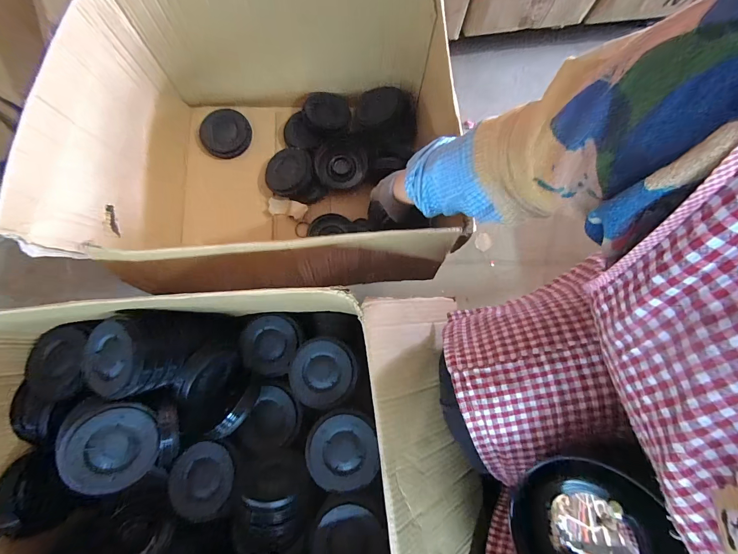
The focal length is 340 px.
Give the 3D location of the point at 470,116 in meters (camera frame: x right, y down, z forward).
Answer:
(0.400, -0.636, 1.341)

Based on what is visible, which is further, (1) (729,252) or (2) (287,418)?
(2) (287,418)

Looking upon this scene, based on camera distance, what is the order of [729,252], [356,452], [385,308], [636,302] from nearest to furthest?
[729,252] → [636,302] → [385,308] → [356,452]

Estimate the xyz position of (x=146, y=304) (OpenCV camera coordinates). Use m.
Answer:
(-0.361, 0.044, 0.549)

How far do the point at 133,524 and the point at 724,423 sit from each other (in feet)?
2.46

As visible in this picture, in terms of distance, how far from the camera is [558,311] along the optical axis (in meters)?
0.36

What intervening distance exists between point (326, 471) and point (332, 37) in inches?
32.32

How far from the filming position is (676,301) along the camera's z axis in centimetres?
20.0

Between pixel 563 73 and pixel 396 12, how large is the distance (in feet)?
1.70

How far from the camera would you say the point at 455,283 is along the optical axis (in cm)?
118.4

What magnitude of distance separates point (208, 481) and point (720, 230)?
0.69 m

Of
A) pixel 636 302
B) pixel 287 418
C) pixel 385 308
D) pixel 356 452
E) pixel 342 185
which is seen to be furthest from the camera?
pixel 342 185

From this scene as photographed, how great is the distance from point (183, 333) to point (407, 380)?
38.8 centimetres

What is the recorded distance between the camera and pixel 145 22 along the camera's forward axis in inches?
24.42

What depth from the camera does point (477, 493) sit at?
0.52 meters

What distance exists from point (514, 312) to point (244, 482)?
49.6cm

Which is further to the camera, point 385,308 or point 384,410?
point 385,308

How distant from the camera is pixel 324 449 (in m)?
0.55

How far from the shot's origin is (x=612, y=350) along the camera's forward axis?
24.9 centimetres

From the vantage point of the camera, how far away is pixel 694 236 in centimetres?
17.9

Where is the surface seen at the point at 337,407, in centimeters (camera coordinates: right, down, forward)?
(-5.4, 22.4, 58.1)

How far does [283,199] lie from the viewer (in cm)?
82.8

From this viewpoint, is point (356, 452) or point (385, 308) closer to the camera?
point (385, 308)
